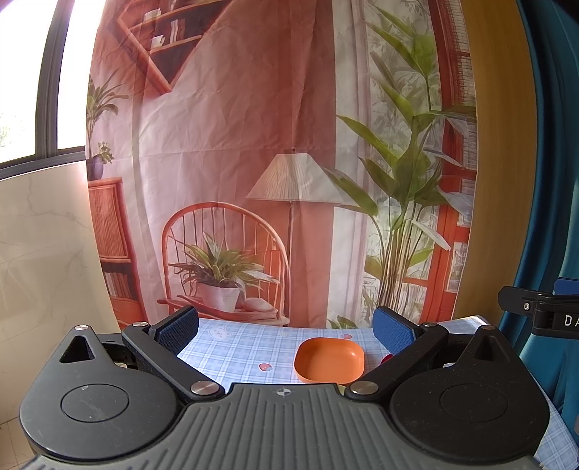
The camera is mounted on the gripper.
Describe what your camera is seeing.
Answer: Beyond my dark gripper, an orange board or tray lies on a table with a pale checked cloth, in front of a pink printed backdrop showing a lamp, a chair and leafy plants, with a window on the left and curtains on the right.
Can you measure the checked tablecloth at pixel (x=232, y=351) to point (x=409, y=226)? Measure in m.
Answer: 0.521 meters
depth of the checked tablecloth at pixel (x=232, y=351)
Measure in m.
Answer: 0.582 meters
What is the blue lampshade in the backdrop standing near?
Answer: The lampshade is cream rather than blue, and it stands near a chair with a potted plant on it.
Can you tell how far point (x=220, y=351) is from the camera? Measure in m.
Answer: 0.579 meters
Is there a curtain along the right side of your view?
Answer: Yes, a curtain hangs along the right side.
